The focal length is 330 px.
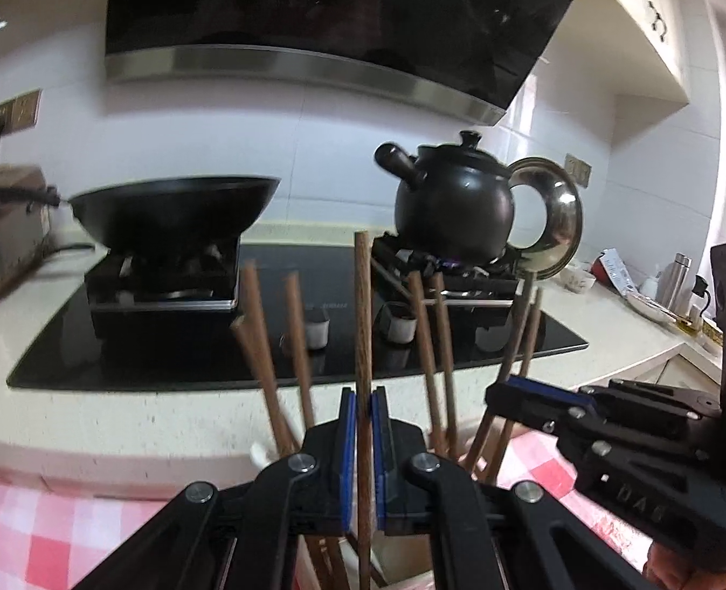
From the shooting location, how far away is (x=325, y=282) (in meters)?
0.52

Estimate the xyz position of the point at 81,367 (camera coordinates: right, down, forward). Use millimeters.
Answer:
(-281, 66, 237)

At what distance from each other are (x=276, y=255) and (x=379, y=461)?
0.58 metres

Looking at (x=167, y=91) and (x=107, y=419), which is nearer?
(x=107, y=419)

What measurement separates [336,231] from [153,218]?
51.1 centimetres

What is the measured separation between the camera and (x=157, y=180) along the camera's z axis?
0.48m

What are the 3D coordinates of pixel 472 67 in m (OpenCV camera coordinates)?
(0.239, -0.510, 0.583)

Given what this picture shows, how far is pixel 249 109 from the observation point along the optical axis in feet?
2.03

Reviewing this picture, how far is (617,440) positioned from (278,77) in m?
0.78

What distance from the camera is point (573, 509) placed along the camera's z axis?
0.27 meters

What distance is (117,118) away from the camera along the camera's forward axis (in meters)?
0.51

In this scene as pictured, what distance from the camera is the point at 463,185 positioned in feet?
1.55

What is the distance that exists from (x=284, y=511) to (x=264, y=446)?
181 millimetres

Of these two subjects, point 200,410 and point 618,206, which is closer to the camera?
point 200,410

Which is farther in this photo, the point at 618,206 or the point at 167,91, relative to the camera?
the point at 618,206

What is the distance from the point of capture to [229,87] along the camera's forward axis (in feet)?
1.90

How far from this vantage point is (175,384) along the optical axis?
25.6cm
